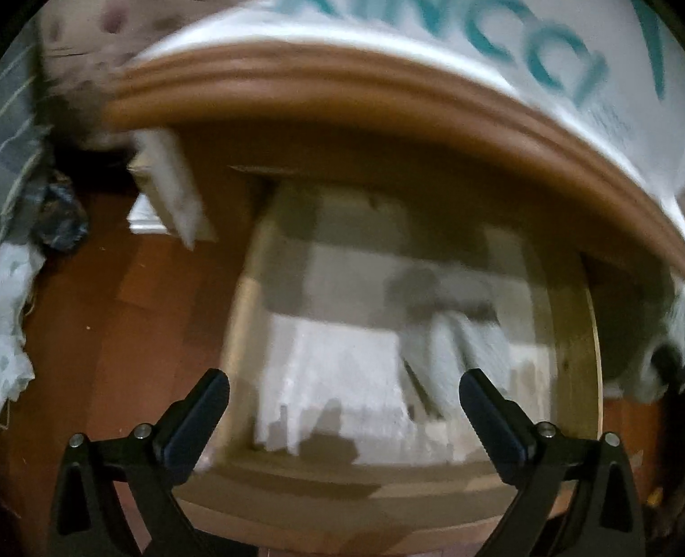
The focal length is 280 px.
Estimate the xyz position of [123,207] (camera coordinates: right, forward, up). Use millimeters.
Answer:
(-649, 618, 220)

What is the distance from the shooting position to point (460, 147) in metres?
0.093

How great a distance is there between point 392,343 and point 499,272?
0.595ft

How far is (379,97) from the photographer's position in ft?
0.278

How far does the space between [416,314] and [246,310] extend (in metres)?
0.173

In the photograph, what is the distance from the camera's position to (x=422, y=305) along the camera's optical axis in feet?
0.947

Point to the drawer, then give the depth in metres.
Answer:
(579, 345), 0.226 metres

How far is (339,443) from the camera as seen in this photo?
0.717 ft

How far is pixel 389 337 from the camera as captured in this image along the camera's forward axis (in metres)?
0.269

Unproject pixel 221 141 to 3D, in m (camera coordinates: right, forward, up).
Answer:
(-0.065, 0.126, 0.074)

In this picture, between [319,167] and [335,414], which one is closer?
[319,167]

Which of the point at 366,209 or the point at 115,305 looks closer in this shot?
the point at 366,209

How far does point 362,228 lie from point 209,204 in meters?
0.185

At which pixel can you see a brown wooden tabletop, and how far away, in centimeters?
[390, 89], 8.4 centimeters

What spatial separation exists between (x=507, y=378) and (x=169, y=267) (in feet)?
2.199

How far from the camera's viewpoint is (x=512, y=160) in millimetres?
90

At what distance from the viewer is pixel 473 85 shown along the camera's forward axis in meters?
0.093

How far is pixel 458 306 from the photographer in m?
0.292

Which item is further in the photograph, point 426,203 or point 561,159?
point 426,203
